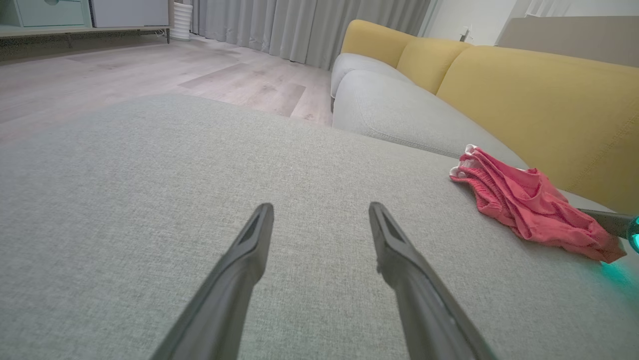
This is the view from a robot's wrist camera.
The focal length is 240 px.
How far apart, point to point, are the surface at 483,316 and the surface at 179,241? A rough figure will do.
about 23 centimetres

Is distance camera to the garment smaller than 48 centimetres? Reply YES or NO. If it isn't there, say absent.
YES

Could you check if the surface at 444,146 is closer to the camera than 200 centimetres? Reply YES or NO.
YES

